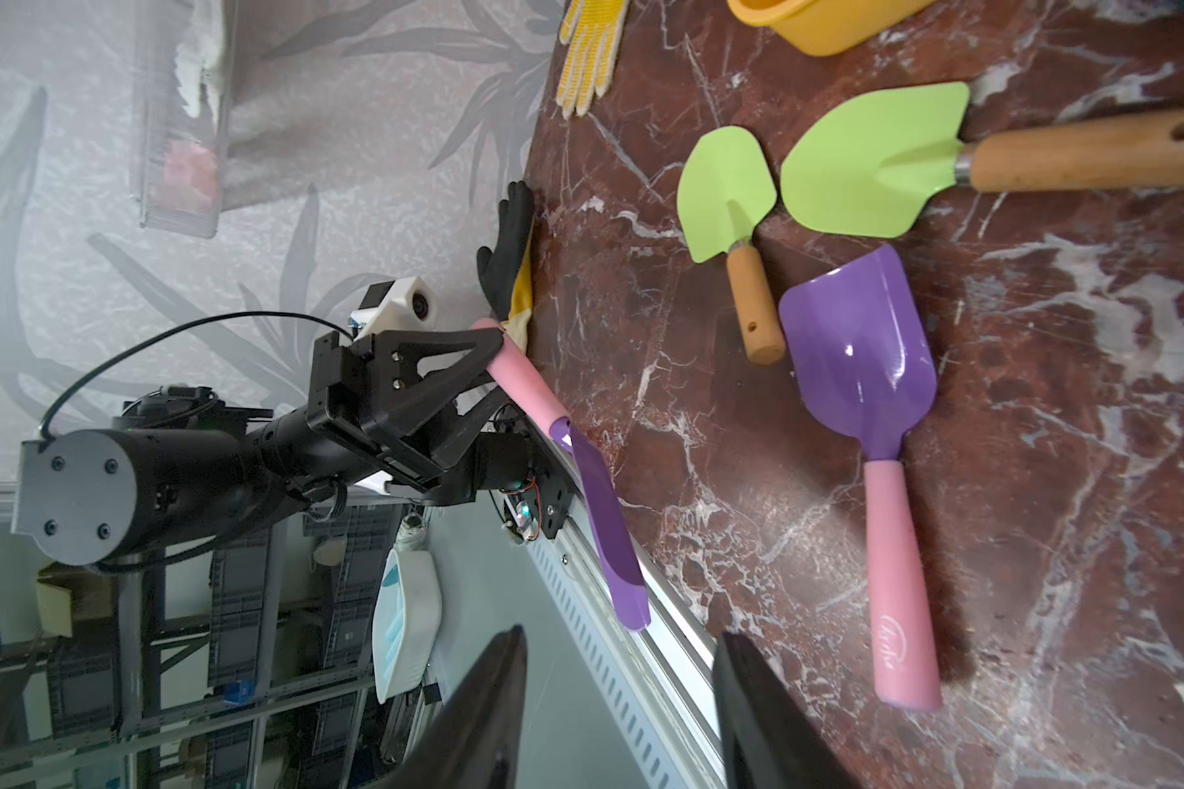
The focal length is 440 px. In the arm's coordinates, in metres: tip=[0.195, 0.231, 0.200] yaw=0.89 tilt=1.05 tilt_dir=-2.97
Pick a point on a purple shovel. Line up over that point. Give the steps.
Purple shovel: at (848, 316)
Where the gripper would land: (944, 551)
Error right in the image ≈ -0.029 m
Error up in the image ≈ 0.113 m
Image right, in the arm's axes = (cos(yaw), sin(yaw)) = (cos(0.89), sin(0.89)) = (0.629, 0.777)
Image up, in the arm's axes = (-sin(yaw), cos(yaw)) = (-0.777, 0.629)
Move = error right · image right + error up · image up = -0.029 · (0.629, 0.777) + 0.113 · (-0.777, 0.629) = (-0.106, 0.049) m
Goal = tip + move = (0.195, 0.231) + (-0.106, 0.049) = (0.089, 0.280) m
Length of the move = √((-0.106)² + 0.049²) = 0.117 m
Already lined up (within 0.02 m)? 0.117 ≥ 0.02, so no
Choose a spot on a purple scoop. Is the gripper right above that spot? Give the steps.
Purple scoop: at (861, 355)
Where the gripper would land: (944, 551)
Error right in the image ≈ -0.026 m
Error up in the image ≈ 0.092 m
Image right, in the arm's axes = (cos(yaw), sin(yaw)) = (cos(0.89), sin(0.89)) = (0.629, 0.777)
Image up, in the arm's axes = (-sin(yaw), cos(yaw)) = (-0.777, 0.629)
Move = error right · image right + error up · image up = -0.026 · (0.629, 0.777) + 0.092 · (-0.777, 0.629) = (-0.088, 0.038) m
Goal = tip + move = (0.195, 0.231) + (-0.088, 0.038) = (0.107, 0.269) m
Length of the move = √((-0.088)² + 0.038²) = 0.096 m
Lined up (within 0.02 m)? 0.096 ≥ 0.02, so no
